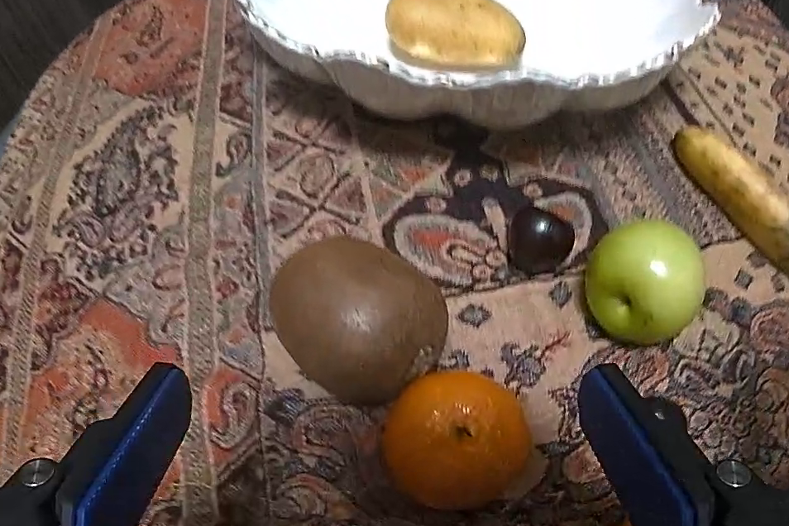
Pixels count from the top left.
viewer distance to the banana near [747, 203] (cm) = 19.2
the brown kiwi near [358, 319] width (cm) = 5.0
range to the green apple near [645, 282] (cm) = 16.1
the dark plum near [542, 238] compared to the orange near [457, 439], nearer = orange
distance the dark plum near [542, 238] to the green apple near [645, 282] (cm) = 4.7
